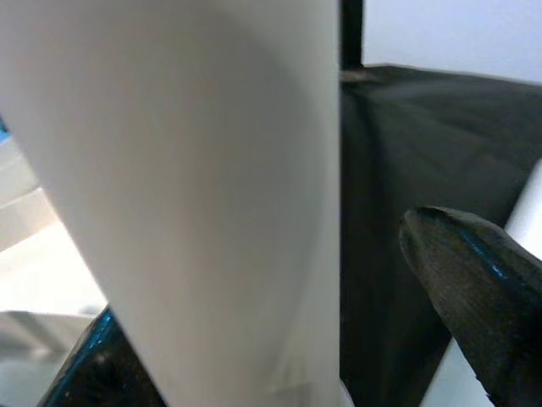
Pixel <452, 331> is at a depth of 8 centimeters.
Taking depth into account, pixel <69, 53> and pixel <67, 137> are 2 centimeters apart.
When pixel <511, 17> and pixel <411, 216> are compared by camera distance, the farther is pixel <511, 17>.
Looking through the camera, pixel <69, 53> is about 7 centimeters away.
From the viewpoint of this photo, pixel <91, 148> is 8 centimeters away.
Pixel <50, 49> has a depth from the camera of 8 centimeters.
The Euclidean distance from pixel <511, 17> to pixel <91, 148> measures 55 centimeters.
